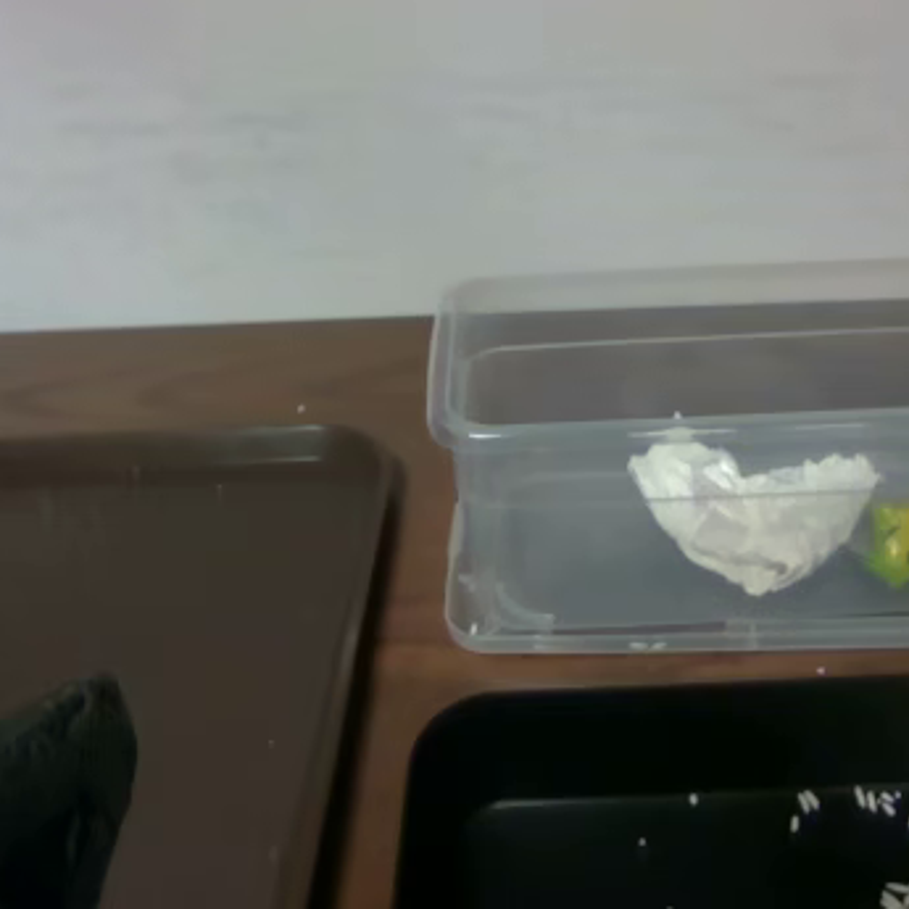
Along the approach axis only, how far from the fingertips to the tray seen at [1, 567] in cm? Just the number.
25.3
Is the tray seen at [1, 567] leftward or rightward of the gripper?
left
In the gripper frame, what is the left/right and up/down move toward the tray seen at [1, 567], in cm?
24.5 left, then 14.6 down
